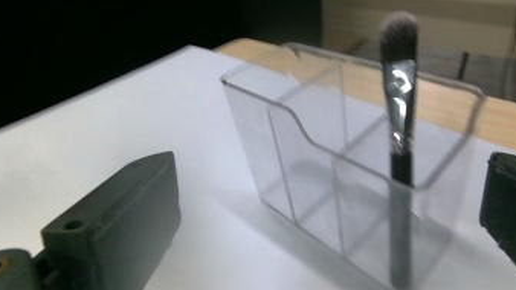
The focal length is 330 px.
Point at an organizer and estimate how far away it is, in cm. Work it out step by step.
Pixel: (306, 93)
Opposite edges: (317, 239), (360, 59)
Size in the image = sqrt((360 - 317)^2 + (239 - 59)^2) = 185 px
Real size ≈ 11.2 cm
Depth = focal length * real size / size in the image = 330 * 11.2 / 185 = 20.0 cm
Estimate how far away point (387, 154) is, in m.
0.178
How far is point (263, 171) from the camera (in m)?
0.218
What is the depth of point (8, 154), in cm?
35.7
